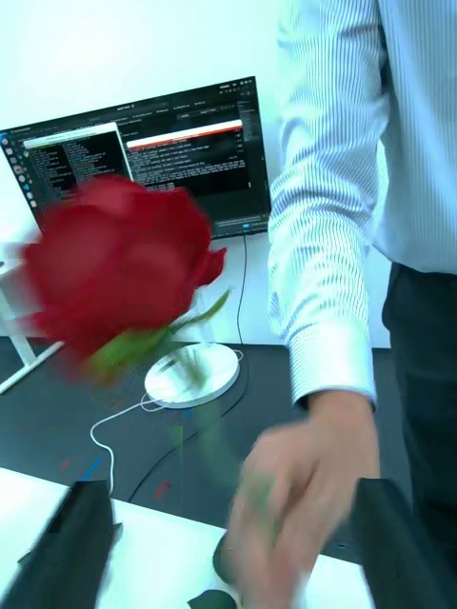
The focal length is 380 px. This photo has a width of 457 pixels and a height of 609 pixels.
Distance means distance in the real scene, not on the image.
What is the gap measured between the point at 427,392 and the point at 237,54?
4.917 feet

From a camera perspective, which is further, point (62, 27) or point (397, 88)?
point (62, 27)

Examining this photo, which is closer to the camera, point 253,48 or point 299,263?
point 299,263

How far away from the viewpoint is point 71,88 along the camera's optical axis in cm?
172.8

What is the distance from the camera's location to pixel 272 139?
163.5cm

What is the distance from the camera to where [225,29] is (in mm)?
1469

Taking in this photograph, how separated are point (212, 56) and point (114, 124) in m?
0.493

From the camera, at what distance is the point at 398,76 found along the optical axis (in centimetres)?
38.1

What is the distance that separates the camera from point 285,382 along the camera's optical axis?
6.335 feet

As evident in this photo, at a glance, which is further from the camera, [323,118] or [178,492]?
[178,492]

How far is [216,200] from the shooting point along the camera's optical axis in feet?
5.389

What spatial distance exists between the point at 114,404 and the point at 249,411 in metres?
0.766

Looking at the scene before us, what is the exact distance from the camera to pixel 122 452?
1.736m

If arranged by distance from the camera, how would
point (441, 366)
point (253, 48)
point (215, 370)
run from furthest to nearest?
1. point (215, 370)
2. point (253, 48)
3. point (441, 366)

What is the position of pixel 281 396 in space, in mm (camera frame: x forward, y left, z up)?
(1842, -284, -446)

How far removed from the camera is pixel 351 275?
1.116 ft

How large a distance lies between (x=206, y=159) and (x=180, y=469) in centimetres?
130.8

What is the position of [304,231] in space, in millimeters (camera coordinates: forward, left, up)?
(363, -78, 72)

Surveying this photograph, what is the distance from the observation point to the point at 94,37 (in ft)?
5.213

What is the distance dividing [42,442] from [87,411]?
0.262 m

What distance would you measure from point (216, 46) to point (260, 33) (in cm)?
18.2

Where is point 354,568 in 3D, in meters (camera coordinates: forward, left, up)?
(0.432, -0.153, -0.308)

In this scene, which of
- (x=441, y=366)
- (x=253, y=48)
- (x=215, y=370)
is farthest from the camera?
(x=215, y=370)
